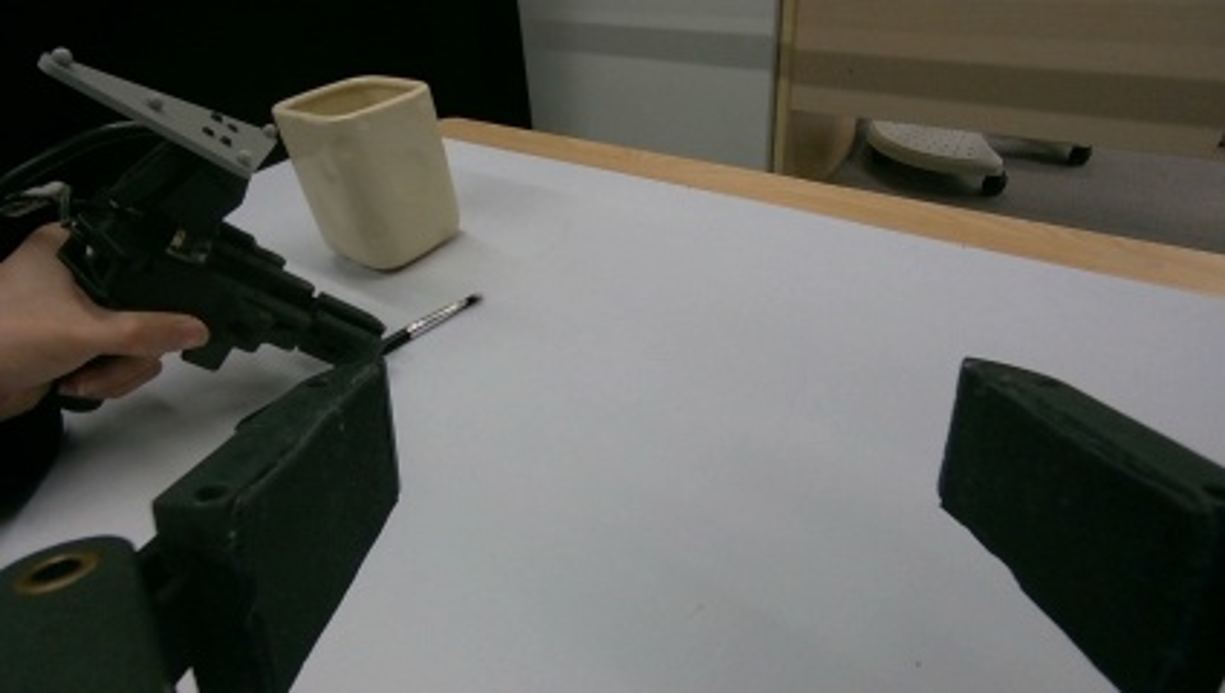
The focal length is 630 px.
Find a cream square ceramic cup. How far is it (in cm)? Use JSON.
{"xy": [359, 125], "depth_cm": 36.5}
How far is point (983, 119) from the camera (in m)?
1.25
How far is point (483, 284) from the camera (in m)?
0.40
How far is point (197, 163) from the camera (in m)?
0.27
